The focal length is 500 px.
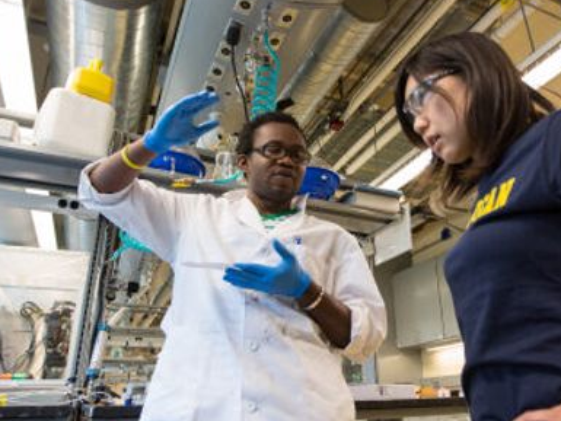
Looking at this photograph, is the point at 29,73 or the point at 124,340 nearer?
the point at 29,73

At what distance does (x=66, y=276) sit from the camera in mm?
2599

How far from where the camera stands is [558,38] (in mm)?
2112

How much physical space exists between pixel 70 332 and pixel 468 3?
9.23 feet

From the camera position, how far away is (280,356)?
1.12 metres

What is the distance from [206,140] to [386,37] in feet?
4.66

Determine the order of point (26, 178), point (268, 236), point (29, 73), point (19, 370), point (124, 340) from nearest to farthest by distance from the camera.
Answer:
point (268, 236), point (26, 178), point (29, 73), point (19, 370), point (124, 340)

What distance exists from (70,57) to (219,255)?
1625mm

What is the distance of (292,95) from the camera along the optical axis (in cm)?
274

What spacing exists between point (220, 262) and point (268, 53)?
1079 mm

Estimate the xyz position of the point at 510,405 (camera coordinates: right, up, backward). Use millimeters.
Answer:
(293, -248, -614)

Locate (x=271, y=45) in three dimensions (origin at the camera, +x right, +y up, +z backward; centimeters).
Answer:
(-3, 67, -208)

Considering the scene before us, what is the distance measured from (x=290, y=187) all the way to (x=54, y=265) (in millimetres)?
1664

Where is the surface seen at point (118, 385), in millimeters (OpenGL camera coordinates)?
(-738, -811, -2433)

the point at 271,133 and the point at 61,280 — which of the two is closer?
the point at 271,133

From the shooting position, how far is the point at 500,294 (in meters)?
0.65

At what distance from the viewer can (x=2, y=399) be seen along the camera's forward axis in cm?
149

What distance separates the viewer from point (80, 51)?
2346 millimetres

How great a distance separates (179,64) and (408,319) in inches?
184

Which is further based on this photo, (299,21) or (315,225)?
(299,21)

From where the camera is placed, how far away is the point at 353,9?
7.21 ft

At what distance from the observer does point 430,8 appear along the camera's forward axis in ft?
9.41

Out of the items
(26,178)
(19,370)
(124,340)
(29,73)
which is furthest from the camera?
(124,340)
